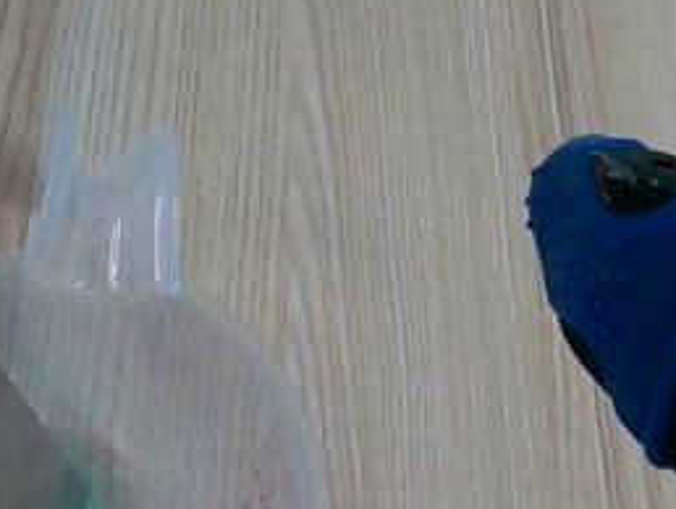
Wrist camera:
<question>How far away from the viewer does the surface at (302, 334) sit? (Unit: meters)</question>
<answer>About 0.298 m</answer>
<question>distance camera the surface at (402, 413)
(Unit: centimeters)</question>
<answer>About 30.2 cm</answer>
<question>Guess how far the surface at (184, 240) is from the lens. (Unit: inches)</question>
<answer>About 11.5 in</answer>
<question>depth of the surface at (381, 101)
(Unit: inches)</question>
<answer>About 13.2 in</answer>
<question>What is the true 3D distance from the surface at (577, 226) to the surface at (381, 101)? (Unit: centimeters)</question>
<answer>About 23.2 cm</answer>
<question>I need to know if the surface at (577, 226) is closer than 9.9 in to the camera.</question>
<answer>Yes</answer>
